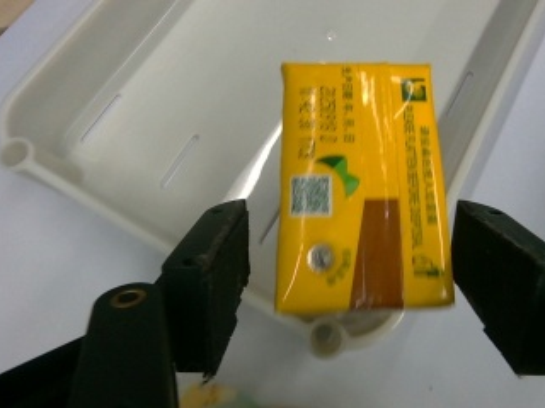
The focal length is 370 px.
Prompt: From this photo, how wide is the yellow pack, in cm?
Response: 4.3 cm

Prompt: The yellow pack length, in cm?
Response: 6.7 cm

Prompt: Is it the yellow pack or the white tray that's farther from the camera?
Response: the white tray

